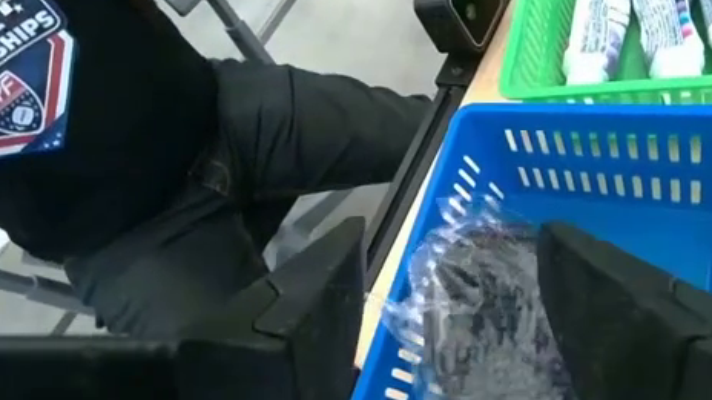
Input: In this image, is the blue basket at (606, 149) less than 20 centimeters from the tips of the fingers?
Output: Yes.
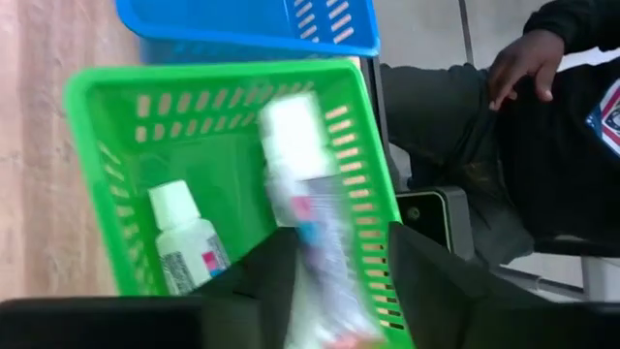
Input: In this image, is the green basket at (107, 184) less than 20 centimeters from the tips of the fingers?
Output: Yes.
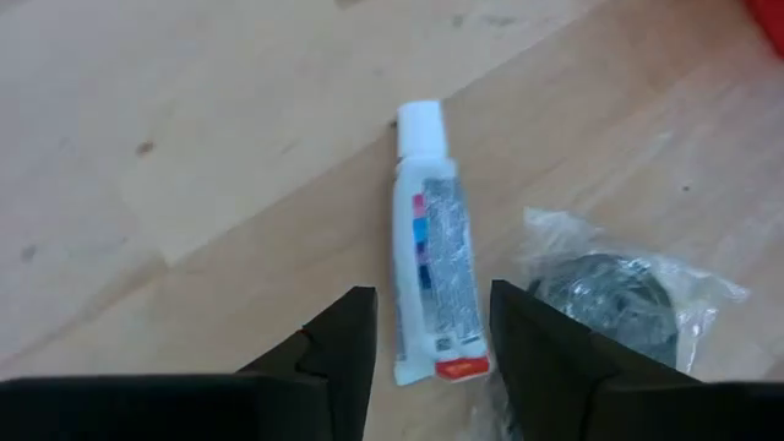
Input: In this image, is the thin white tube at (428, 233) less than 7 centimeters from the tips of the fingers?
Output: Yes.
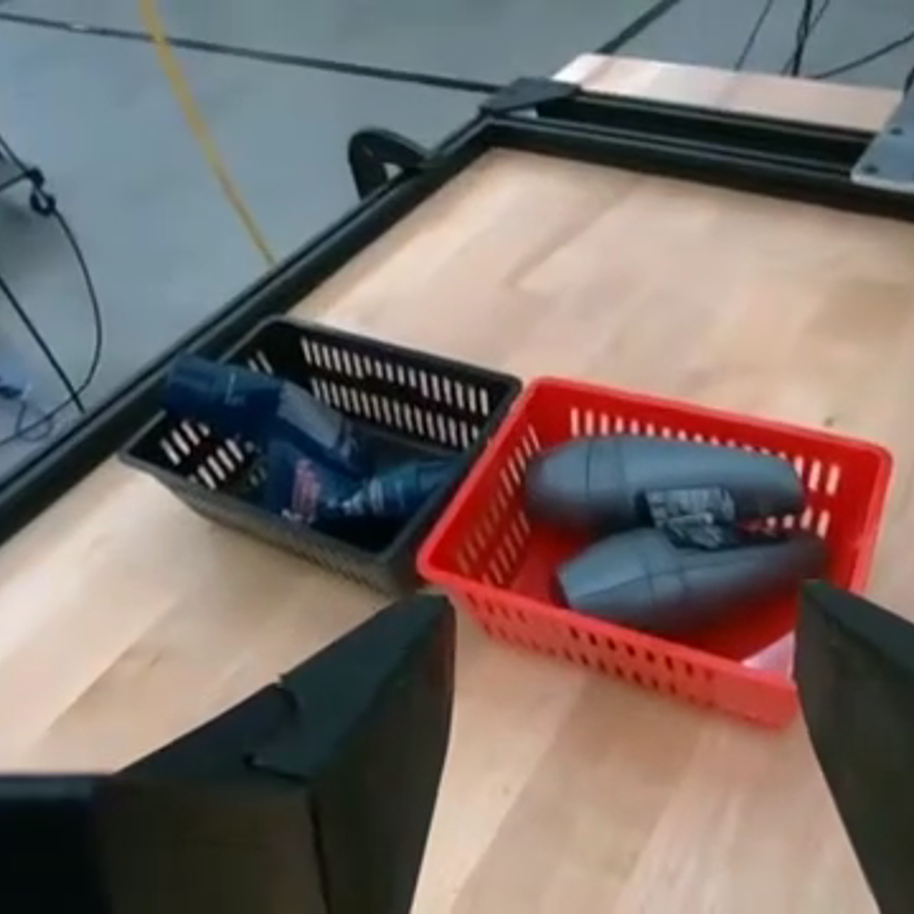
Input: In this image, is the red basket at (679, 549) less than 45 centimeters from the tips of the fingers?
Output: Yes.
